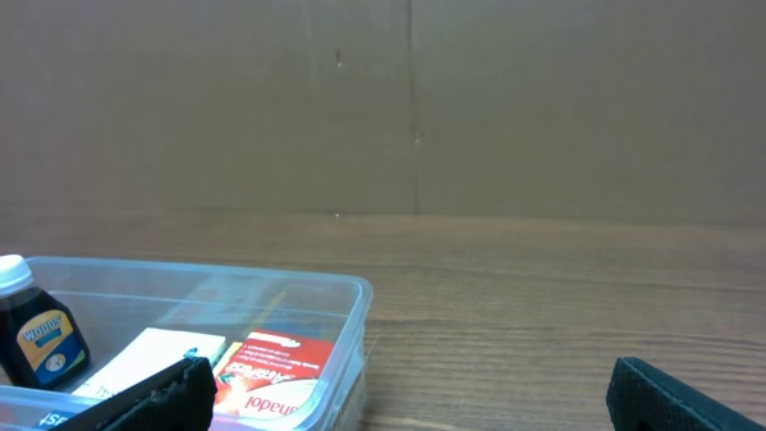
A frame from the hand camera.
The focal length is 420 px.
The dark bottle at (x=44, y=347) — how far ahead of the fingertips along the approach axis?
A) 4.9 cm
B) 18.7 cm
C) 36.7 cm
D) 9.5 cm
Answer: B
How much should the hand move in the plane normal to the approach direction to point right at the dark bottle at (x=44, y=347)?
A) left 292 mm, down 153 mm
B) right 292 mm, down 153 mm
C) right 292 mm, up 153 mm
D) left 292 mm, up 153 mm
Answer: A
